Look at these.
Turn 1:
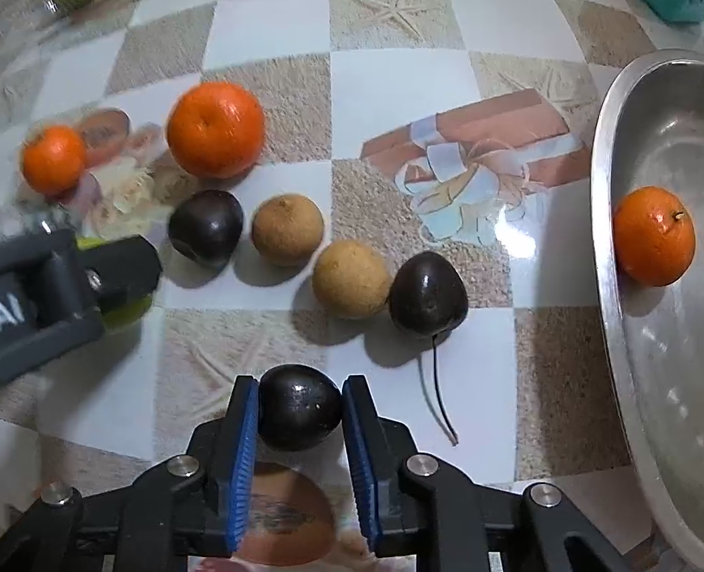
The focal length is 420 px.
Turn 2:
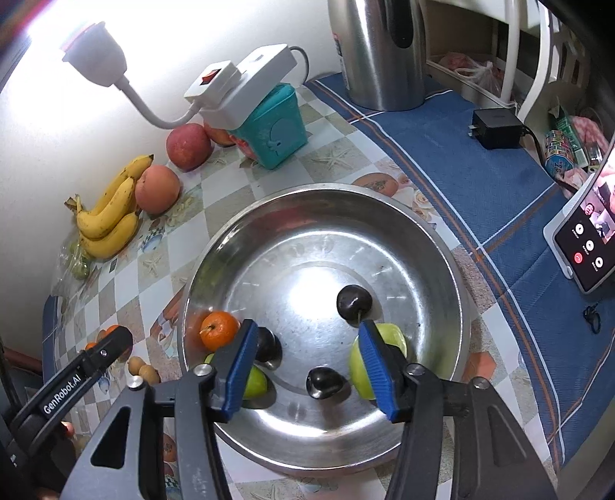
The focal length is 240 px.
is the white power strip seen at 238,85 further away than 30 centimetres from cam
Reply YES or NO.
NO

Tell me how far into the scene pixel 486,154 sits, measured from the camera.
20.2 centimetres

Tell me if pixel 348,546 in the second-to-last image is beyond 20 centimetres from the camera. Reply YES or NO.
NO

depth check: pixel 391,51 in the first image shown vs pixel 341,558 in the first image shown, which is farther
pixel 391,51 in the first image shown

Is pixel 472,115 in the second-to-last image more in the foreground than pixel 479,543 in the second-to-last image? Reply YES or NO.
NO

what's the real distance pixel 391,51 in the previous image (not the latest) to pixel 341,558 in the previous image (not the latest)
21.5 centimetres

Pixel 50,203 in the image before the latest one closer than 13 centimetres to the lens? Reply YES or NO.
NO

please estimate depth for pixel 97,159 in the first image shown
17.8 centimetres

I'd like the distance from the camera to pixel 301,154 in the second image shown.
26.8 centimetres

